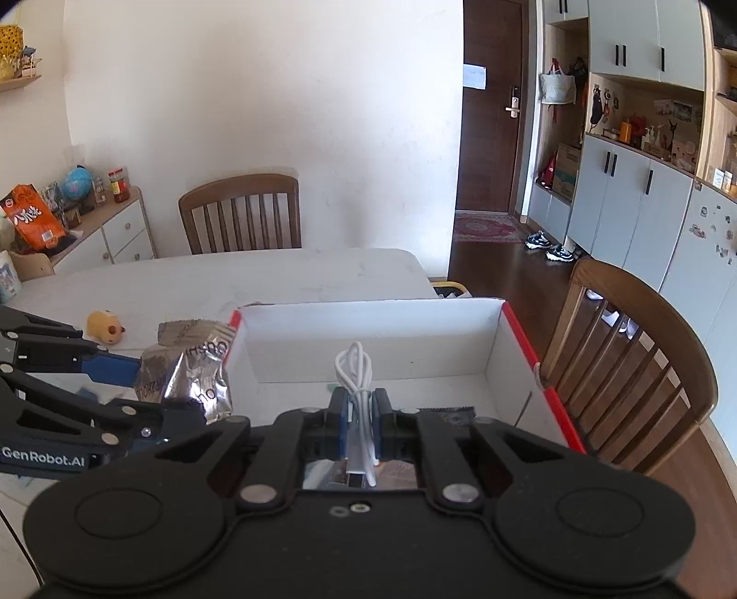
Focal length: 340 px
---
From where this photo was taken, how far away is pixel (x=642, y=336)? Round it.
56 in
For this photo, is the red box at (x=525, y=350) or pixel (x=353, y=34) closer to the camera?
The red box at (x=525, y=350)
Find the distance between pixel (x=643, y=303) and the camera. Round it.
20 in
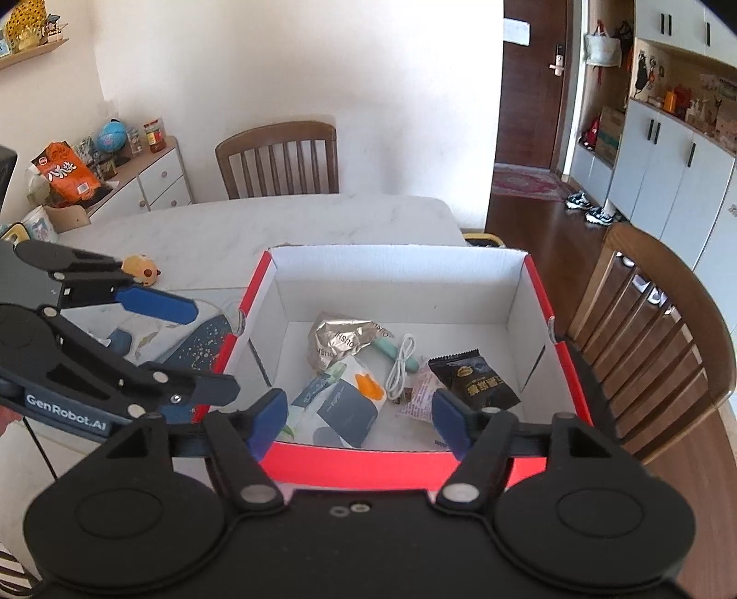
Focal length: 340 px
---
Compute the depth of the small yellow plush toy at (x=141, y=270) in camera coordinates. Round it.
19 in
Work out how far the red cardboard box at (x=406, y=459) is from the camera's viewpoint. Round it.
8 in
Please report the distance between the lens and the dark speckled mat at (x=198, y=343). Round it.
16 in
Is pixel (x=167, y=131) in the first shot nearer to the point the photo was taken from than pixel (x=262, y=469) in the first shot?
No
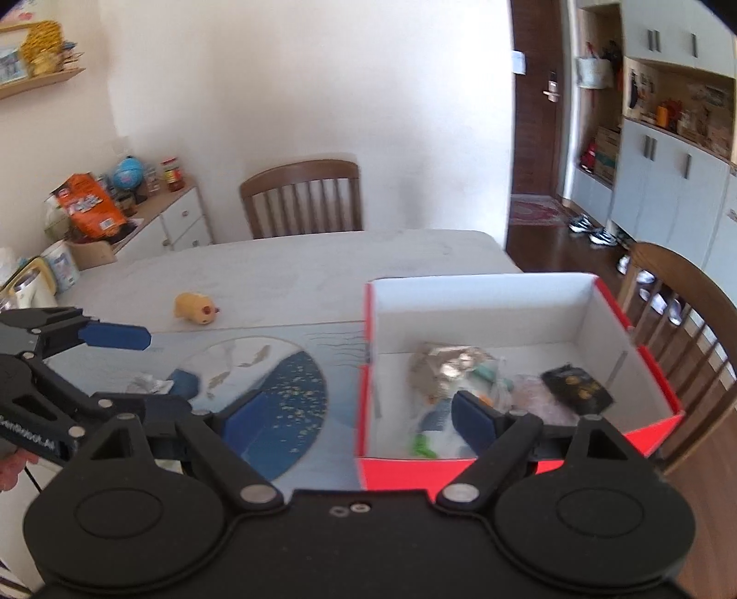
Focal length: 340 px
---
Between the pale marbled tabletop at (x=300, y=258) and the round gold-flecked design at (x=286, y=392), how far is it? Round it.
13 in
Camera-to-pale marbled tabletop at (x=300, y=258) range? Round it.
25 in
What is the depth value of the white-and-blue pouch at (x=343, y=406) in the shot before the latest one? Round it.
11 in
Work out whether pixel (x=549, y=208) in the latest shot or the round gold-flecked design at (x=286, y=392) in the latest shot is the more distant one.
Pixel (x=549, y=208) in the latest shot
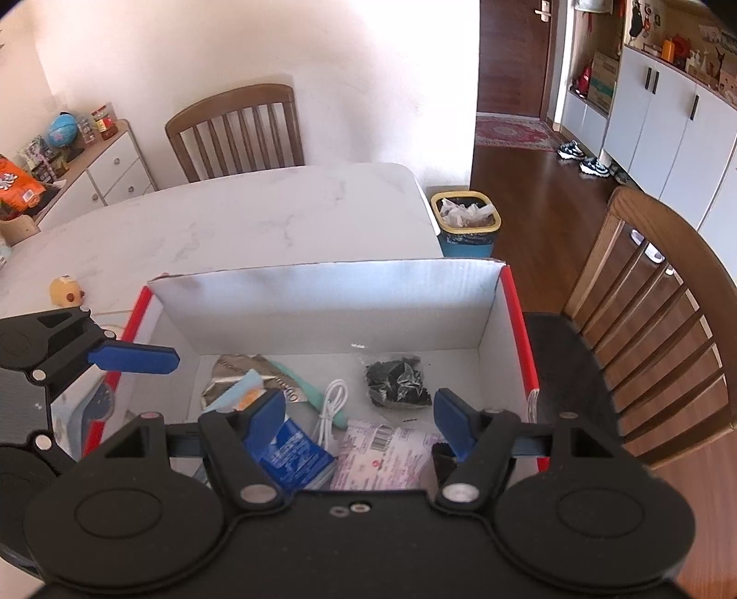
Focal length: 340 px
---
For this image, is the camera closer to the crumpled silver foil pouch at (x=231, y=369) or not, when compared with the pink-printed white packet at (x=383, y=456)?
No
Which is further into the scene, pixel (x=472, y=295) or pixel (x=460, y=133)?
Pixel (x=460, y=133)
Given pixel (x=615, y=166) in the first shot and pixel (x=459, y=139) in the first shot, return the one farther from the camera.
Pixel (x=615, y=166) in the first shot
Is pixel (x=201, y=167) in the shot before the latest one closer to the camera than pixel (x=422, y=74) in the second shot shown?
No
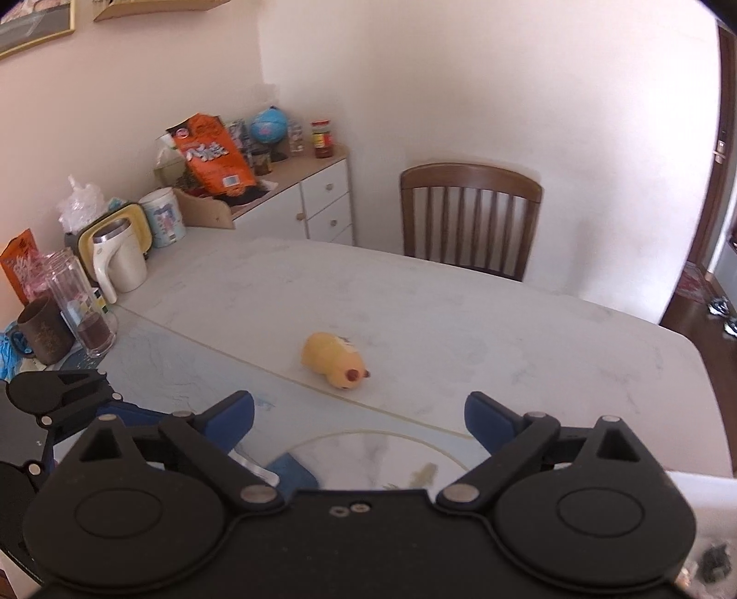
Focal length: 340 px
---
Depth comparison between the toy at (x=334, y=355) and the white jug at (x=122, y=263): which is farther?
The white jug
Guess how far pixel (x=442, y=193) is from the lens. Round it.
41 in
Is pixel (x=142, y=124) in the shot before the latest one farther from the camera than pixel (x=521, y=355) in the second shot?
Yes
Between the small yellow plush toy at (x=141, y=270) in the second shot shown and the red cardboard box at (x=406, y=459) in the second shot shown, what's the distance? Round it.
20 in
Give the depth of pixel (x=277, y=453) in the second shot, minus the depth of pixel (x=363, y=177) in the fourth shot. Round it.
-11 in
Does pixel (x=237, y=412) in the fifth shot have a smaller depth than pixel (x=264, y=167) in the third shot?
Yes
